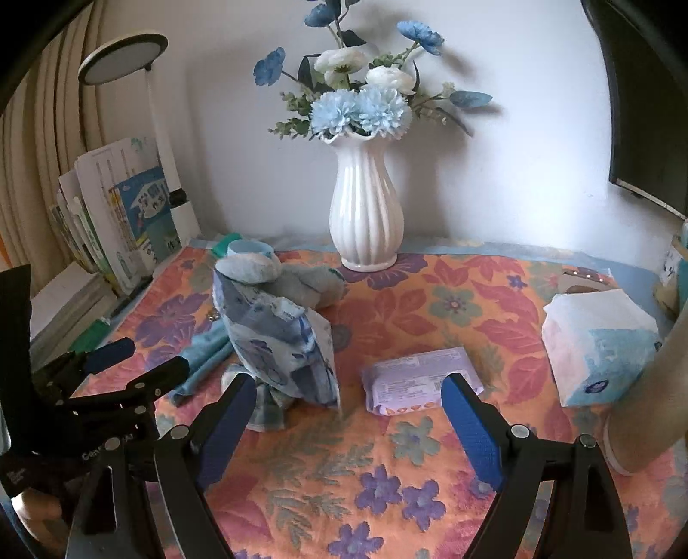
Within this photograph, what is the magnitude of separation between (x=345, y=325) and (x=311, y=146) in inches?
11.61

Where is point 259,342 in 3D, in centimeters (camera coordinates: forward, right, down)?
(15.4, -5.3, 2.2)

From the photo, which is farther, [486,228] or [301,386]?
[486,228]

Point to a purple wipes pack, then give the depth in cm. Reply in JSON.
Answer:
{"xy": [422, 379], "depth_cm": 17.5}

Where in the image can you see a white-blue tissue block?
[602,344]

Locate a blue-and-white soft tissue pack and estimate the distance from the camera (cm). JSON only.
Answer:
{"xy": [284, 340], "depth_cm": 15.5}

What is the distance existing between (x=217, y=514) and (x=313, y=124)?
353 mm

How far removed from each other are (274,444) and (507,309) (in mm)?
254

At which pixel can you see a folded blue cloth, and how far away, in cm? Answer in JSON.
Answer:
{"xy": [202, 357], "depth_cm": 22.4}

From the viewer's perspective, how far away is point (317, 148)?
0.362 m

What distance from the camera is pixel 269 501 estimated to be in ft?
0.425

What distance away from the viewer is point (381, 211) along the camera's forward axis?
0.282 meters

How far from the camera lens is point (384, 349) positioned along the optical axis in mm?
227

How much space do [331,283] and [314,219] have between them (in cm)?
26.4

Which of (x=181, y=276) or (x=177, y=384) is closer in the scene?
(x=177, y=384)

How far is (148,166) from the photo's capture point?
372 millimetres

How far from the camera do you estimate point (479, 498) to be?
11.6 centimetres

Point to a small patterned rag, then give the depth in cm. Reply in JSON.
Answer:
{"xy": [267, 409], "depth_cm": 17.8}

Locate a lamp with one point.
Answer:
(125,60)

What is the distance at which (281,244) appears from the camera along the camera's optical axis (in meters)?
0.419

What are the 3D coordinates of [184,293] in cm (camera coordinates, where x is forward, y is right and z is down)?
(34.2, -24.3, -1.7)

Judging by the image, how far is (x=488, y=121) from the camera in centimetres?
27.2
